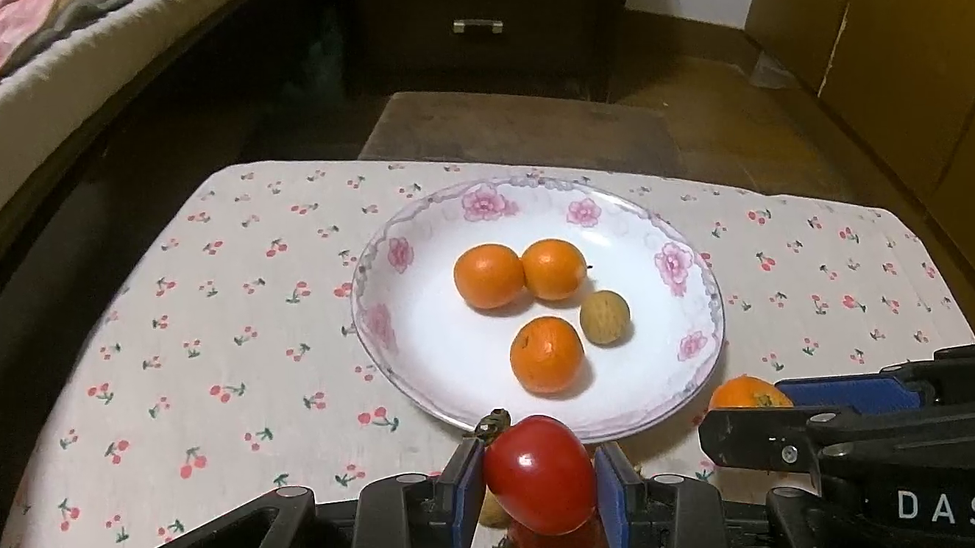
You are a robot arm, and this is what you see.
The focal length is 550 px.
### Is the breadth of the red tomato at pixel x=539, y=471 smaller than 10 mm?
nope

